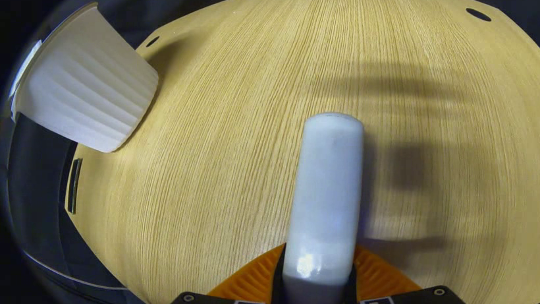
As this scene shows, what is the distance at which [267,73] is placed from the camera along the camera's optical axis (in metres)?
0.218

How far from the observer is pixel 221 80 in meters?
0.242

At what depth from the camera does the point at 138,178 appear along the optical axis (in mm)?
239

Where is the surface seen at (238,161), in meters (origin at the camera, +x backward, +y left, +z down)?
(-0.187, 0.029, 0.010)

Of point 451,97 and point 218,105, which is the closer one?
point 451,97

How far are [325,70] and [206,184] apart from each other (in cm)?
17.0

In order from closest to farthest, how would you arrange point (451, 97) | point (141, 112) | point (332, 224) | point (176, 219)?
point (332, 224)
point (451, 97)
point (176, 219)
point (141, 112)

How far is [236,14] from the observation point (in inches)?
12.73

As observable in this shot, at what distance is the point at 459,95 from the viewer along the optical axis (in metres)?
0.131

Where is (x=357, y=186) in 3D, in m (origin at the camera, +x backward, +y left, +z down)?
(-0.101, -0.045, 0.020)

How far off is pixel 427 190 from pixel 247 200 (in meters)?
0.142

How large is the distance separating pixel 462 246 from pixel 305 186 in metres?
0.135

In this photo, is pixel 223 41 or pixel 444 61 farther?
pixel 223 41

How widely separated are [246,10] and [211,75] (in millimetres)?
200

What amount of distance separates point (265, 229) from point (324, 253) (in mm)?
72

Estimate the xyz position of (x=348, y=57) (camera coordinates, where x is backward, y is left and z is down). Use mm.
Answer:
(-189, -78, -114)

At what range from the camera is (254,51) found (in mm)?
244

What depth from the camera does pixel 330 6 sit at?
0.785 feet

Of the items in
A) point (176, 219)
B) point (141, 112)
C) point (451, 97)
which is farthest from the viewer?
point (141, 112)

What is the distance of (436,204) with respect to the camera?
0.371 feet

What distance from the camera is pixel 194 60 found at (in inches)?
11.41

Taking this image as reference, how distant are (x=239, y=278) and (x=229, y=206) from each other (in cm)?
8.6

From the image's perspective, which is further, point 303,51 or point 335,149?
point 303,51
